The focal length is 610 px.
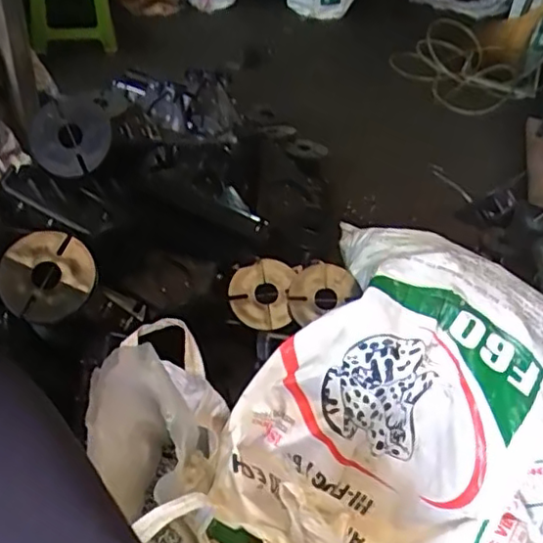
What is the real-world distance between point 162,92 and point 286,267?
0.726m

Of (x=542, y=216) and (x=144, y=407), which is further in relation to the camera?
(x=542, y=216)

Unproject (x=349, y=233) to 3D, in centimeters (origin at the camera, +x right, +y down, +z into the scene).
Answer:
(14.9, -7.3, 116.5)

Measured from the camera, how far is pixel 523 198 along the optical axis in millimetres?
1526

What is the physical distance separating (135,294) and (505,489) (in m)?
0.586

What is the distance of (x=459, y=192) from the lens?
172.6 cm

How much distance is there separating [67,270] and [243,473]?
0.334 meters

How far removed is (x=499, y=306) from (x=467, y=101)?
1.625 metres

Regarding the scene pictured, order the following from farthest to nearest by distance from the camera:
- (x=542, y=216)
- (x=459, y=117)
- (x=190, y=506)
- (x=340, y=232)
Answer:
(x=459, y=117) > (x=542, y=216) > (x=340, y=232) > (x=190, y=506)

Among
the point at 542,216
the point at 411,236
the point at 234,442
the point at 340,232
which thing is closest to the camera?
the point at 234,442

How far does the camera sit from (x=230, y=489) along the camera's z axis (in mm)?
706

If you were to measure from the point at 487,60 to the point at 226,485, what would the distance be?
7.077 feet

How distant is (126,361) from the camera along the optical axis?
0.787 m

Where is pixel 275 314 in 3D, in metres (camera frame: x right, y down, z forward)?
(0.006, 0.068, 0.959)

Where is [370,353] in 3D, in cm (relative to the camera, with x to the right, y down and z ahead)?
(13.0, 10.8, 80.3)

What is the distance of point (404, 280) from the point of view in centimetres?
86.7

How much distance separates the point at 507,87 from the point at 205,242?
172.2 centimetres

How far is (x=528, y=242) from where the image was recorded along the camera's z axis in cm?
140.8

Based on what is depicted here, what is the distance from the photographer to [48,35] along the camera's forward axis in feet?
7.601

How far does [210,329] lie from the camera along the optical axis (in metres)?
0.922

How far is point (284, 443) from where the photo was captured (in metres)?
0.796

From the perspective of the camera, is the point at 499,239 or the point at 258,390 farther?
the point at 499,239

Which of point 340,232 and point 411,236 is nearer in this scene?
point 411,236
